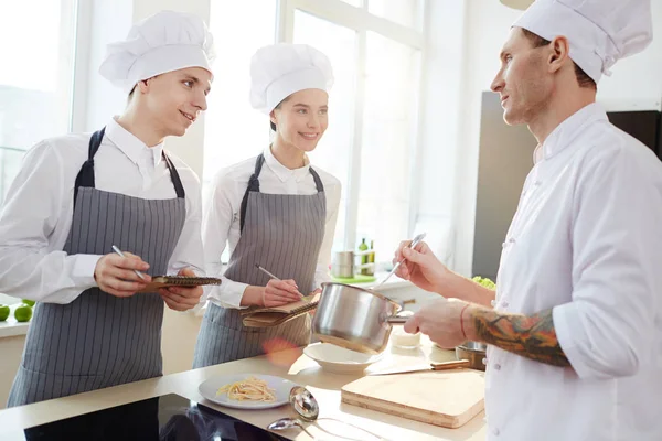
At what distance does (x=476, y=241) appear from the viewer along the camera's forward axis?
14.9ft

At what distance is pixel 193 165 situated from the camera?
3.12 metres

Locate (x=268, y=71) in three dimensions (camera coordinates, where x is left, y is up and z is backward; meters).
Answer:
(0.26, 0.63, -2.56)

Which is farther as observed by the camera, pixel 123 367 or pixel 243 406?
pixel 123 367

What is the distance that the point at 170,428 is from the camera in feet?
4.50

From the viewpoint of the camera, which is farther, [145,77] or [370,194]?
[370,194]

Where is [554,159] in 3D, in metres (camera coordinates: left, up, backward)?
(-0.47, 0.13, -1.29)

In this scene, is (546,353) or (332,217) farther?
(332,217)

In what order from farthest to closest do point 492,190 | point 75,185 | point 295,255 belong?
point 492,190
point 295,255
point 75,185

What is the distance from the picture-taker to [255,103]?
105 inches

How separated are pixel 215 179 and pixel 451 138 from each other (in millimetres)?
3302

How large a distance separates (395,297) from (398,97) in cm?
176

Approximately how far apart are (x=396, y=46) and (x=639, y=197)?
4388mm

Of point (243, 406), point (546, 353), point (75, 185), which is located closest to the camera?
point (546, 353)

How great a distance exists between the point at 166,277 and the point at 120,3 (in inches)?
72.6

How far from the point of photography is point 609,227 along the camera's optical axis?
106 centimetres

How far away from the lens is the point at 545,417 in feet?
3.80

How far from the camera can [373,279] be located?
4.48 metres

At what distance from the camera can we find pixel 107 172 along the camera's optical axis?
187cm

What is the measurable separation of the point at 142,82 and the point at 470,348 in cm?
137

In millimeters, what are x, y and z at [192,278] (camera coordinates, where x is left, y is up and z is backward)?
(348, -145, -1523)

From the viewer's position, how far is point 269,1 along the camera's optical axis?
392cm

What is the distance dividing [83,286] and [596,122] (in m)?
1.35
